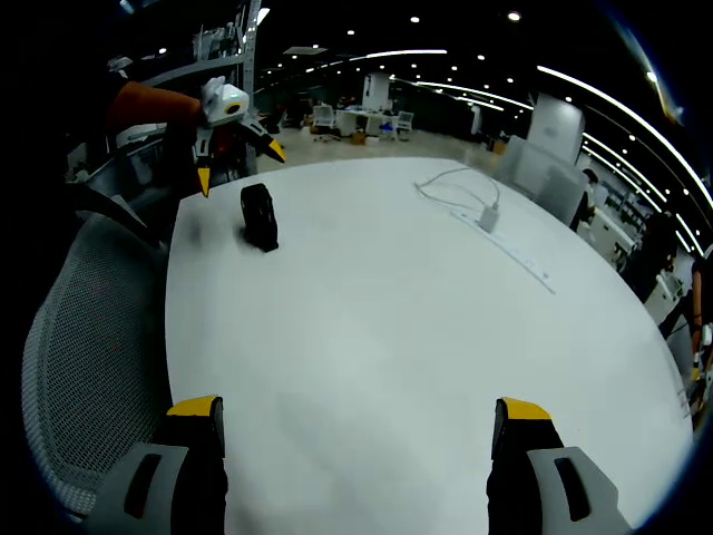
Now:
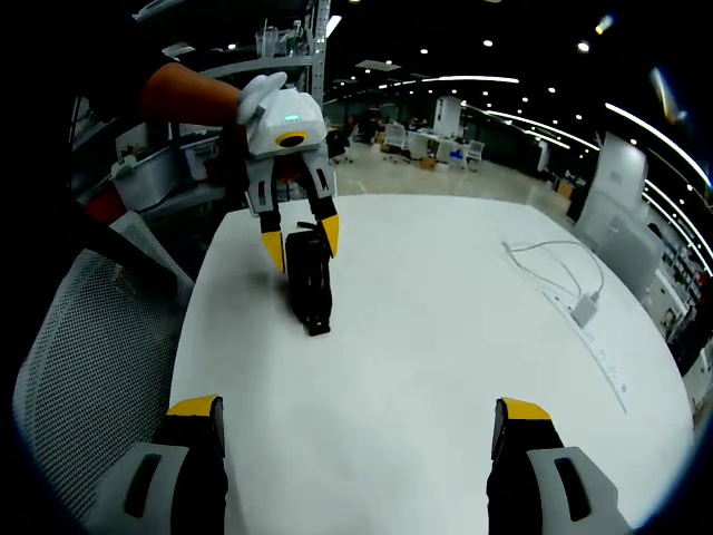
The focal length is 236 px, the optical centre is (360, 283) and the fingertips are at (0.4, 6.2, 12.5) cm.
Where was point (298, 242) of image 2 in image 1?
[251, 190]
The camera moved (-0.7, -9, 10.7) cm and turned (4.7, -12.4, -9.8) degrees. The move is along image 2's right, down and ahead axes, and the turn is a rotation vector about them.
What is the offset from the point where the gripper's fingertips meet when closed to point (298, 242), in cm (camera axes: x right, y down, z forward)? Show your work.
Match in image 1: (251, 190)
Lens distortion: too large to triangulate
Estimated depth ≈ 23.7 cm
Right of the camera ≈ -6.4 cm
Down from the camera ≈ -4.3 cm
From the fingertips = (right, down, depth) - fingertips = (-6.4, -4.3, 23.7) - (0.4, 6.2, 12.5) = (-6.8, -10.5, 11.2) cm
Is that point where the fingertips would close? no
